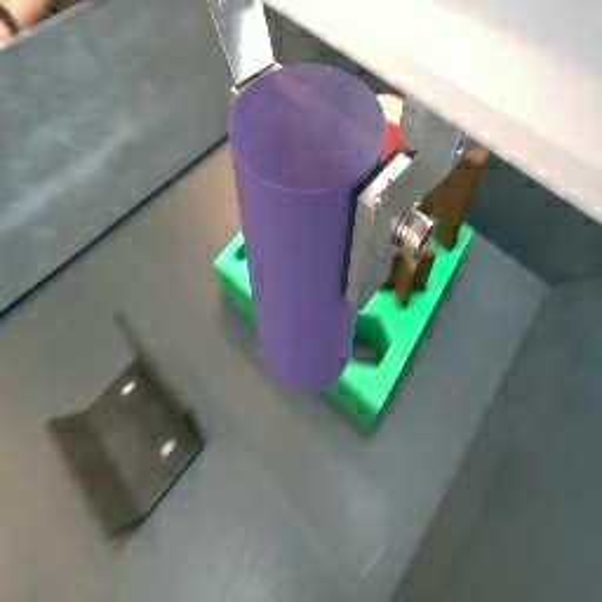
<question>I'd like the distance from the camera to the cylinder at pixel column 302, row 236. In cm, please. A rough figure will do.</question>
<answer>approximately 12 centimetres</answer>
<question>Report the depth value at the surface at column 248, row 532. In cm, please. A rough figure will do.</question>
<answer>approximately 36 centimetres</answer>
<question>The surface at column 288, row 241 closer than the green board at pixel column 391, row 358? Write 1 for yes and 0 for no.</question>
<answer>1</answer>
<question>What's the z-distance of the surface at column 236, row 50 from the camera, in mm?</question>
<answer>approximately 131 millimetres</answer>
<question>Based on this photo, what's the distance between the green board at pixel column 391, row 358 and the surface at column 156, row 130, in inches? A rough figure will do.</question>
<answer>approximately 17 inches</answer>
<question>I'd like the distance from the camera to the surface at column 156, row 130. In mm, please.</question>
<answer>approximately 563 millimetres</answer>
